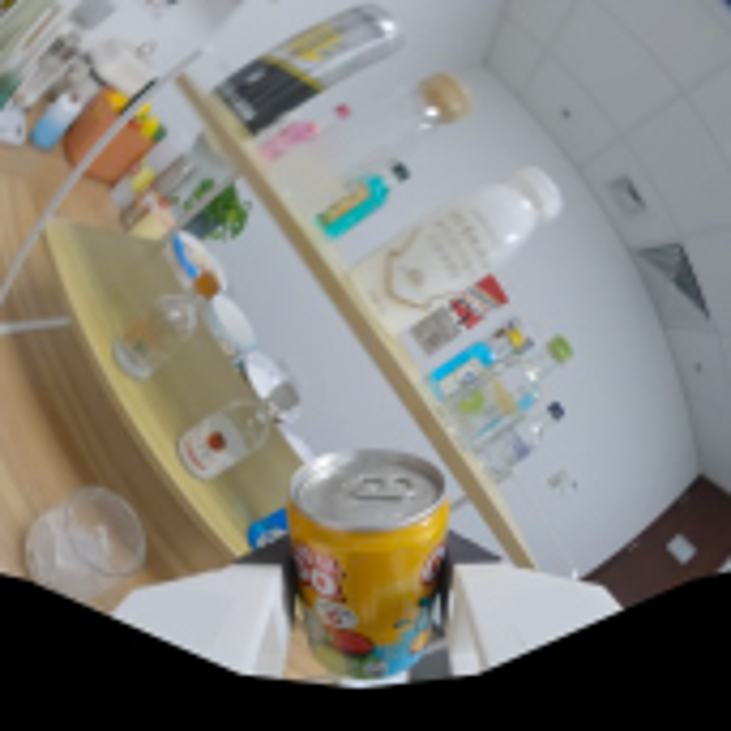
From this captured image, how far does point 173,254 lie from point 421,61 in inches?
69.42

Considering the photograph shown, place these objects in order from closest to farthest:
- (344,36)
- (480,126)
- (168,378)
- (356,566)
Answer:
(356,566) → (344,36) → (168,378) → (480,126)

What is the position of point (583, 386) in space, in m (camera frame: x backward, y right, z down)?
(-1.997, 1.326, 0.140)

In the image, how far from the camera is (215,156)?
133.5cm

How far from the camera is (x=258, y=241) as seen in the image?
1.988 m

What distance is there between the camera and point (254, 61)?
0.613 feet

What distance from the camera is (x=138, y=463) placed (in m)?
0.375

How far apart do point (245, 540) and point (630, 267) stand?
98.73 inches

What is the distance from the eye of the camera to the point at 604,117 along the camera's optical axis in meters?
1.241

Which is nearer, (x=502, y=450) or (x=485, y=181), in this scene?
(x=502, y=450)

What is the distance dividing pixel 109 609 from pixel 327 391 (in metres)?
1.884

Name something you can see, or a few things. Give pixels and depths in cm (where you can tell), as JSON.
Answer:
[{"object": "empty glass", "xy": [87, 536]}, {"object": "yellow juice can", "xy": [369, 562], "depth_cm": 8.5}]

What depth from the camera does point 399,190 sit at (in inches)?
74.76

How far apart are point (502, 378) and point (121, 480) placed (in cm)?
39.0

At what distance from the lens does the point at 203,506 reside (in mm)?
232

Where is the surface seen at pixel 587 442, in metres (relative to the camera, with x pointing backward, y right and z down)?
(-2.046, 1.416, 0.501)

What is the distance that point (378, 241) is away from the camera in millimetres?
1951
